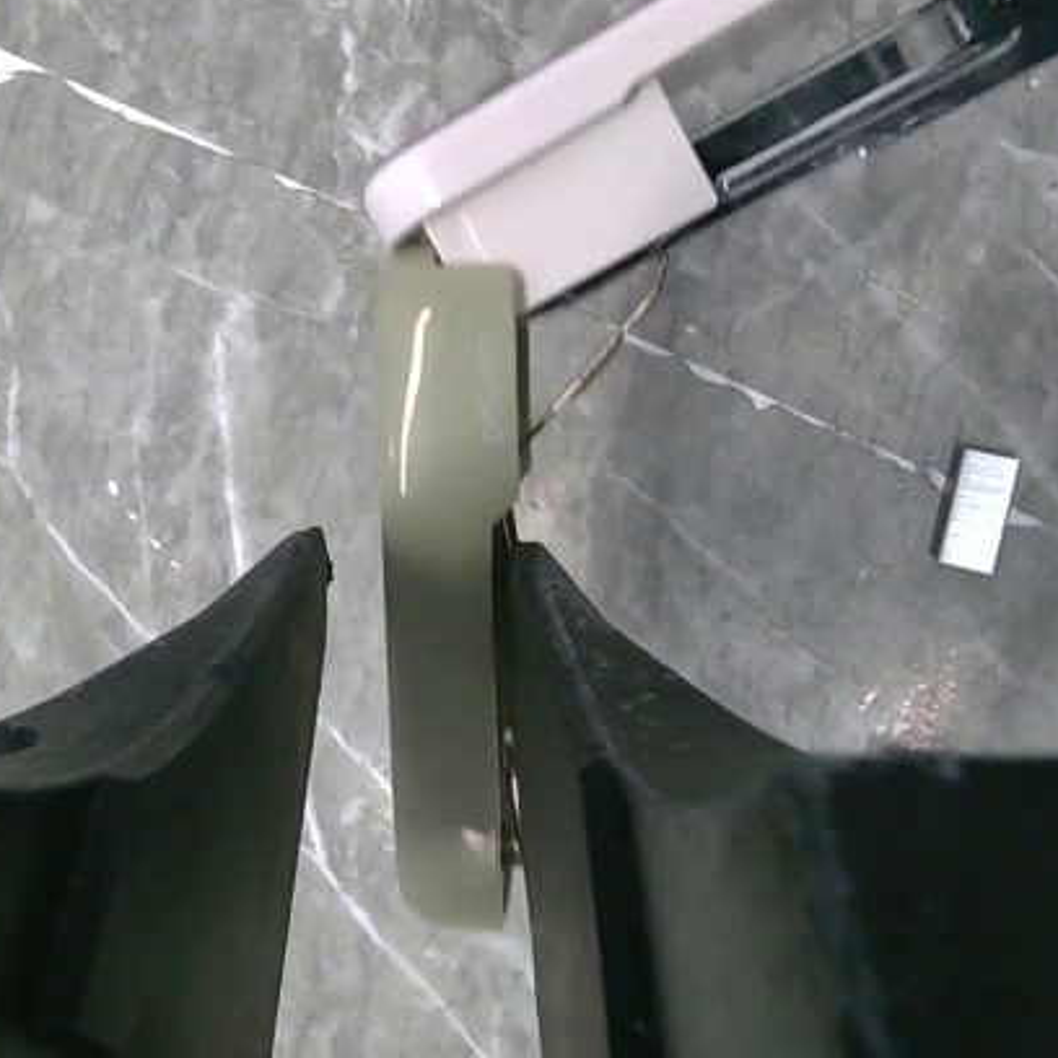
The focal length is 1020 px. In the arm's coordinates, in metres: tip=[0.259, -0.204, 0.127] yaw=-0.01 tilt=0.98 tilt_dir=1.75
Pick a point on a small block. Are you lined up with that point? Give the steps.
Small block: pixel (984, 493)
Where the gripper would land if it went straight down: (417, 562)
Gap right in the image ≈ 0.098 m
Gap up in the image ≈ 0.013 m
Image right, in the arm's axes = (cos(yaw), sin(yaw)) = (cos(-0.01), sin(-0.01)) = (1.000, -0.010)
Image up, in the arm's axes = (-sin(yaw), cos(yaw)) = (0.010, 1.000)
Move = gap right × image right + gap up × image up = 0.098 × (1.000, -0.010) + 0.013 × (0.010, 1.000) = (0.098, 0.012) m
New position = tip + move = (0.259, -0.204) + (0.098, 0.012) = (0.357, -0.192) m
Distance to move = √(0.098² + 0.012²) = 0.099 m
Lined up (within 0.02 m)? 0.099 ≥ 0.02, so no
